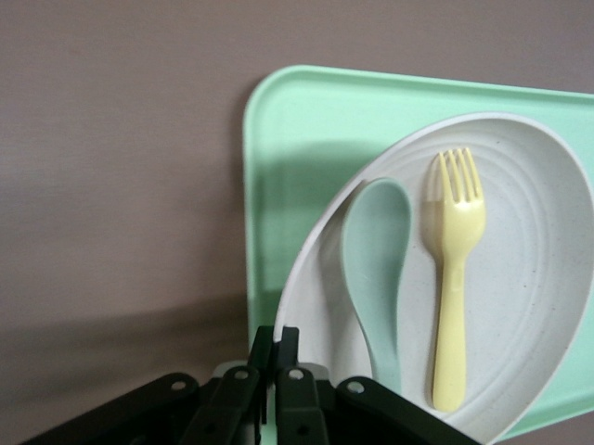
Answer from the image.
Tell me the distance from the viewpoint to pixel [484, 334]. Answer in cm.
20.1 centimetres.
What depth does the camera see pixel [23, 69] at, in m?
0.161 metres.
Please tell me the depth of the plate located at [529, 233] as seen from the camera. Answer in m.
0.195 metres.
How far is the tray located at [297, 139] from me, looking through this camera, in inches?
7.9 inches.
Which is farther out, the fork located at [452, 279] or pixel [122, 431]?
The fork located at [452, 279].
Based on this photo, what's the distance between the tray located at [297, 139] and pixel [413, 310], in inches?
4.4 inches.
